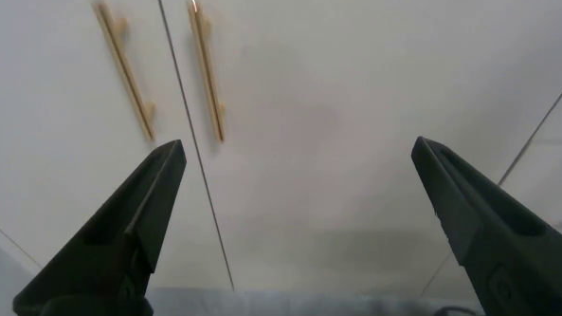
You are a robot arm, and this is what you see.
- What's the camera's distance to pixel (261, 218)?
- 18.9 inches
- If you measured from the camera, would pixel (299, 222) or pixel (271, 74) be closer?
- pixel (271, 74)
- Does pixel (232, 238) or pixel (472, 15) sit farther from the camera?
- pixel (232, 238)
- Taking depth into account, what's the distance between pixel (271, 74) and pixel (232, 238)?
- 12.5 inches
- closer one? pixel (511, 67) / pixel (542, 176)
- pixel (511, 67)
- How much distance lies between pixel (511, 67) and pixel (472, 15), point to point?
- 3.0 inches
